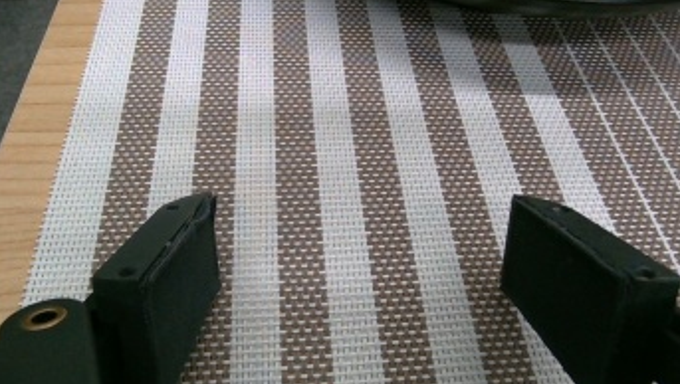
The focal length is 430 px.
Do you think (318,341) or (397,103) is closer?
(318,341)

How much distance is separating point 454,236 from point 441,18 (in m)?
0.086

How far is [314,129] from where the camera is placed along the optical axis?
4.99 inches

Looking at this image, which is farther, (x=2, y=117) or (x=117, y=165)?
(x=2, y=117)

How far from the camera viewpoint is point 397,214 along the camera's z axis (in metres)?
0.114

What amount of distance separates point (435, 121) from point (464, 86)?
0.019 metres

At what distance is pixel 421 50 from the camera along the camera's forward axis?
14.7 cm

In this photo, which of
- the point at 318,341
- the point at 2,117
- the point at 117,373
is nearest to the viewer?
the point at 117,373

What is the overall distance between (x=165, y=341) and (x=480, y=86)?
11.9cm

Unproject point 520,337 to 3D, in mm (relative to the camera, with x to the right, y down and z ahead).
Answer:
(42, 34, 100)

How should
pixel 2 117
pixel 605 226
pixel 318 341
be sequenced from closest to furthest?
pixel 318 341, pixel 605 226, pixel 2 117

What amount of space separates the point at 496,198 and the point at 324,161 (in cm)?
4.8

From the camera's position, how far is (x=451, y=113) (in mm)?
134

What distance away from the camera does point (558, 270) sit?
7.6 centimetres

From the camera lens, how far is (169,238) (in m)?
0.071

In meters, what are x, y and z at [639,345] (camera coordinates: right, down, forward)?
(0.044, 0.023, 0.065)

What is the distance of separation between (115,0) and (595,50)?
0.170m

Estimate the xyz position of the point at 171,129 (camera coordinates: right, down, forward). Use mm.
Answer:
(-49, -18, 123)

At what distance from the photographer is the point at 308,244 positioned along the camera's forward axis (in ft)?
0.355

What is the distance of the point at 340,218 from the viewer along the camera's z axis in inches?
4.43

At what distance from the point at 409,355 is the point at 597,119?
0.318ft

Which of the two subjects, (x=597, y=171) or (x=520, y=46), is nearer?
(x=597, y=171)

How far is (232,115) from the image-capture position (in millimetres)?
127
